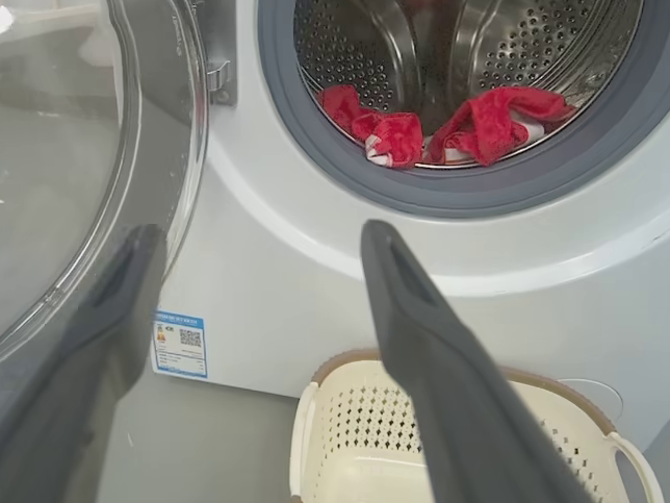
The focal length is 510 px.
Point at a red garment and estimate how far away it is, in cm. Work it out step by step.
Position in the image: (508, 115)
Edges: (429, 162), (548, 91)
Apparent size = sqrt((548 - 429)^2 + (162 - 91)^2) = 139 px
Physical size ≈ 13.9 cm
Depth = focal length * physical size / apparent size = 510 * 13.9 / 139 = 51.0 cm
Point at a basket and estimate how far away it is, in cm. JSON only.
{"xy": [360, 486], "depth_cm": 57.9}
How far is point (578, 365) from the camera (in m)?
0.530
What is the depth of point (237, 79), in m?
0.463
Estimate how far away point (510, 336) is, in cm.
52.7
